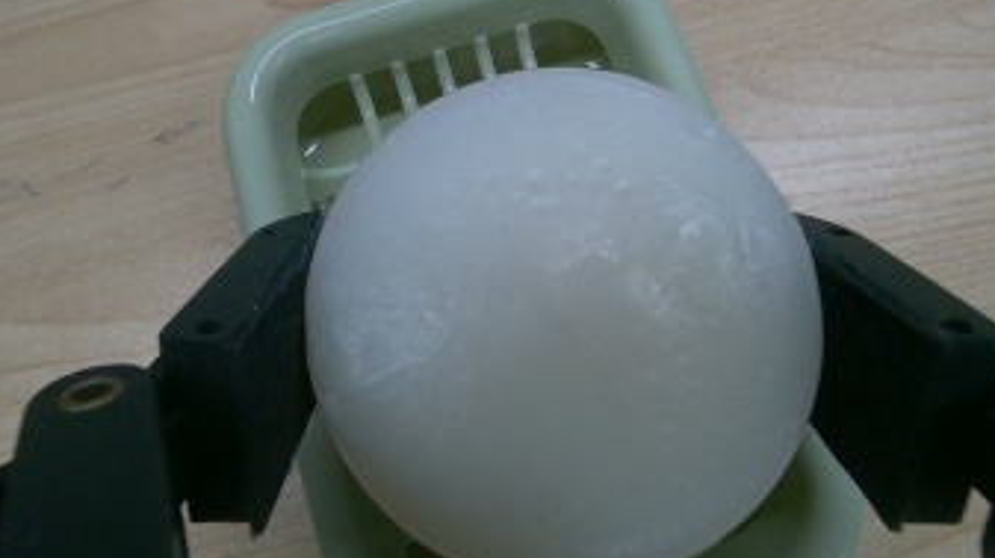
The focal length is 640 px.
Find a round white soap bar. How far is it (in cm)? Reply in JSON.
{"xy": [562, 314], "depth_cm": 6.8}
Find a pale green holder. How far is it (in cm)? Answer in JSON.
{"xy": [553, 4], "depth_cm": 12.5}
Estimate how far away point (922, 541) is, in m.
0.11
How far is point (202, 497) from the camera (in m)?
0.07
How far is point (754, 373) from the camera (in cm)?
7.1
